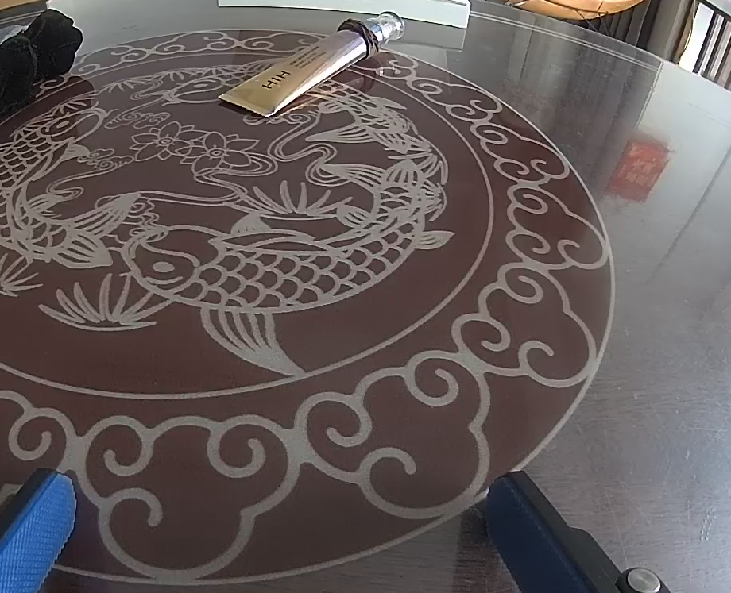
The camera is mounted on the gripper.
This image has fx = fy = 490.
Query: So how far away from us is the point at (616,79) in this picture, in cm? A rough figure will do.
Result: approx. 36 centimetres
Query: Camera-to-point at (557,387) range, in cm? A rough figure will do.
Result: approx. 15 centimetres
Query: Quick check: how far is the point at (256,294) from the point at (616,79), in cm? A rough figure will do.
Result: approx. 38 centimetres
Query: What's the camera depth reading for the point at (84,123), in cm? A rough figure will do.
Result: approx. 21 centimetres
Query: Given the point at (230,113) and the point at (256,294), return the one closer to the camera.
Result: the point at (256,294)
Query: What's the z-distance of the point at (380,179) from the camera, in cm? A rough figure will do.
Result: approx. 20 centimetres
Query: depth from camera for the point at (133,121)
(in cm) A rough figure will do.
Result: approx. 21 centimetres
